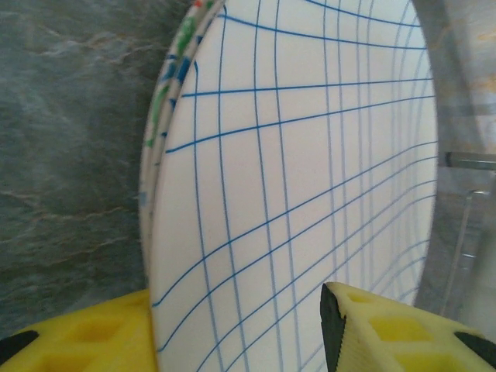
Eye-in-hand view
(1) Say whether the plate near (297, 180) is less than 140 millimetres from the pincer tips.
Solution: Yep
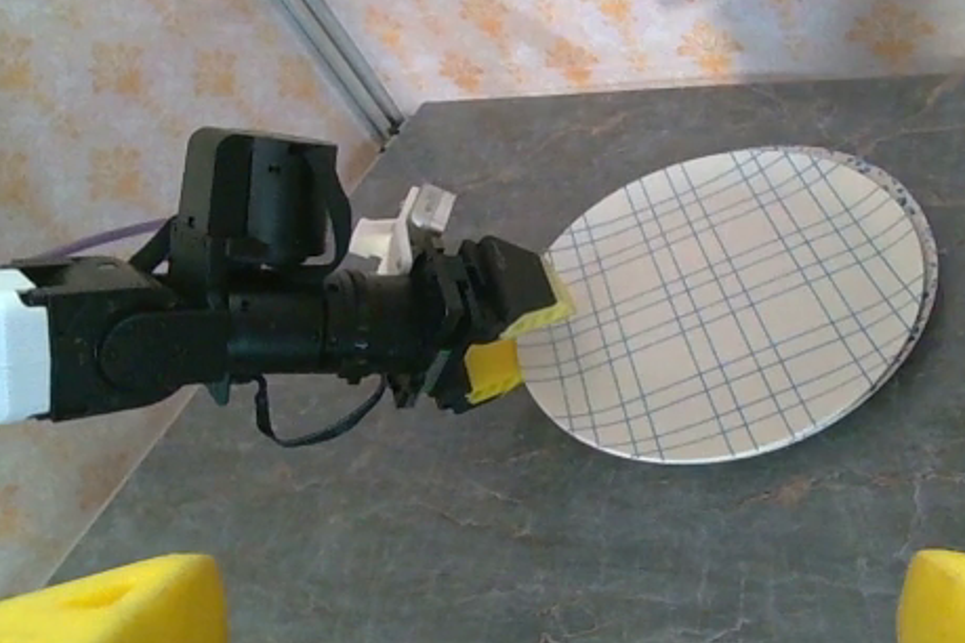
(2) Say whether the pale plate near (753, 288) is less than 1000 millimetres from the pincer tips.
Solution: Yep
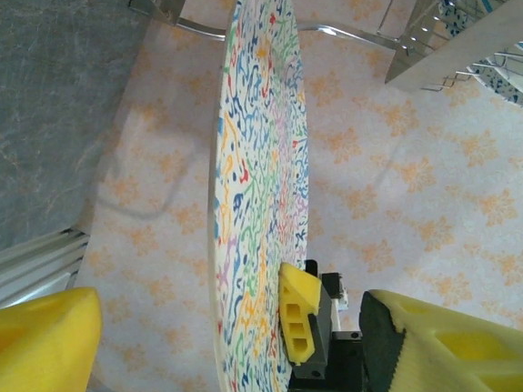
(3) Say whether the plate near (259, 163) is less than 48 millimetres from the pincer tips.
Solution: Nope
